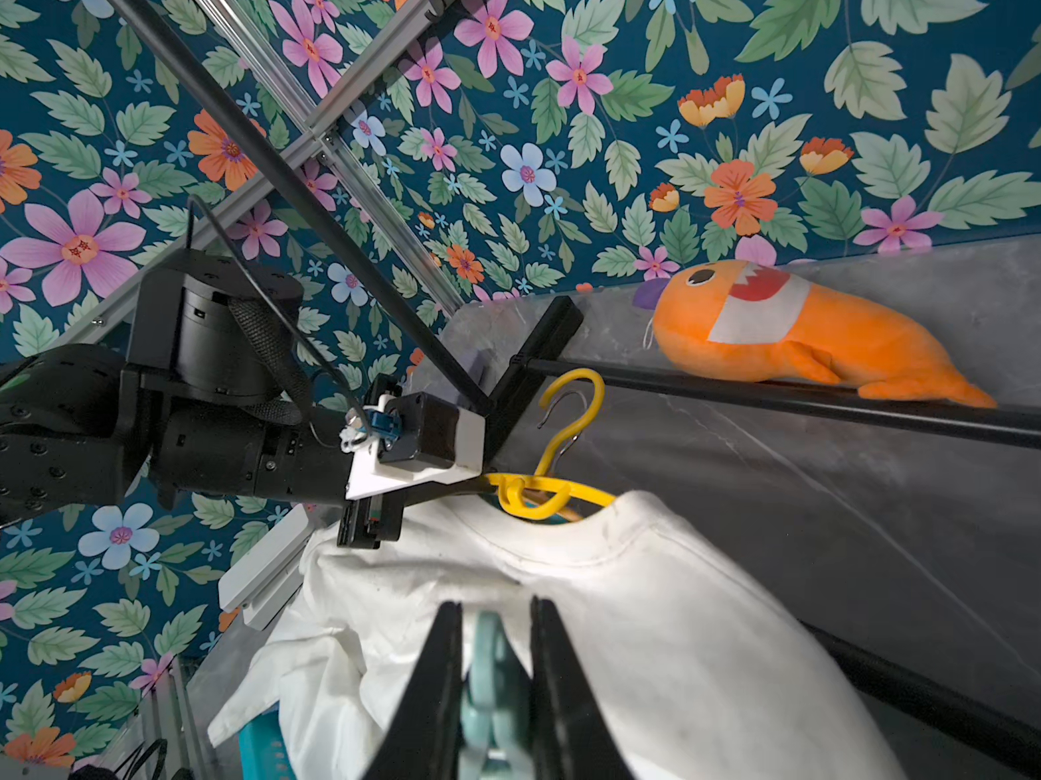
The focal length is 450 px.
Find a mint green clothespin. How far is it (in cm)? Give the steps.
Position in the image: (489, 672)
Opposite edges: (461, 695), (530, 695)
Size in pixels = 530 - 461 = 69 px
True size ≈ 1.1 cm
Distance = focal length * true size / size in pixels = 450 * 1.1 / 69 = 7.2 cm
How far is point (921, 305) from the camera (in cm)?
37.0
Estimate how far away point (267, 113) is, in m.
0.741
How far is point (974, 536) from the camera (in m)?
0.259
